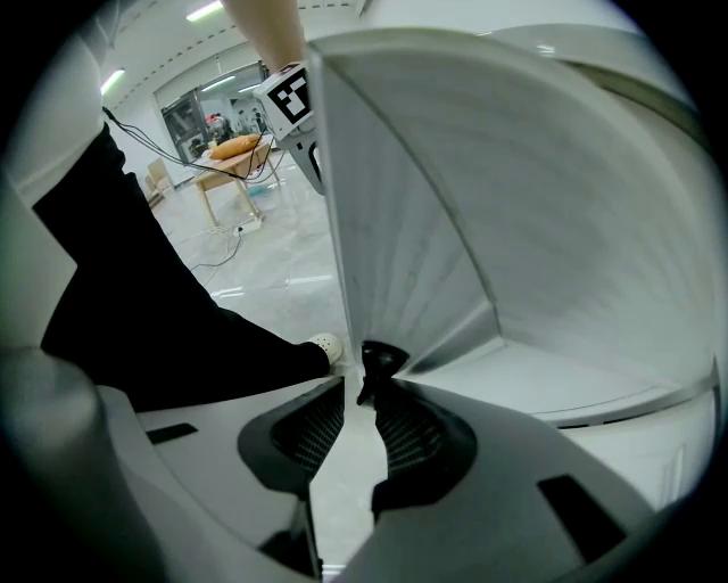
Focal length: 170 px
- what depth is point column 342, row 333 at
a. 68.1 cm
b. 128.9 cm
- a
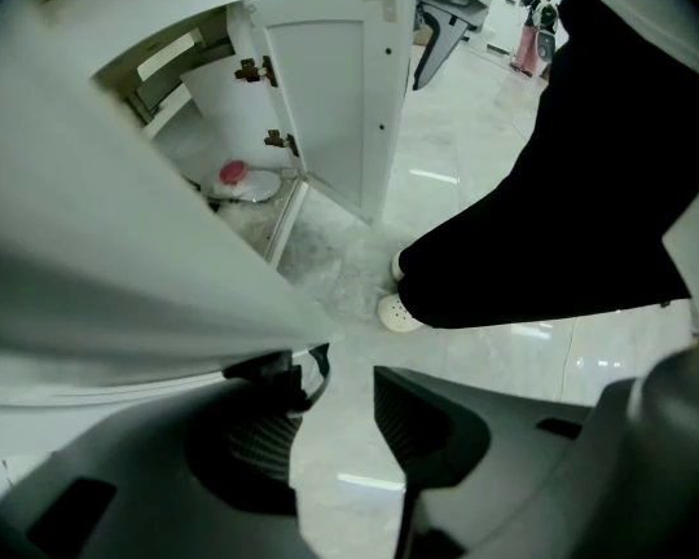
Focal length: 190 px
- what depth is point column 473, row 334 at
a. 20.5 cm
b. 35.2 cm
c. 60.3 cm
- c
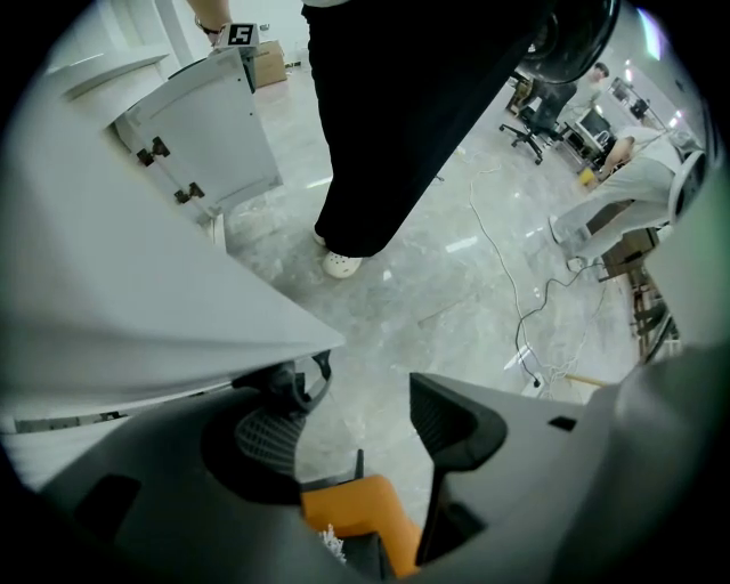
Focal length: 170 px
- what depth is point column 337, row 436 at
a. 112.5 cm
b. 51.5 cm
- b
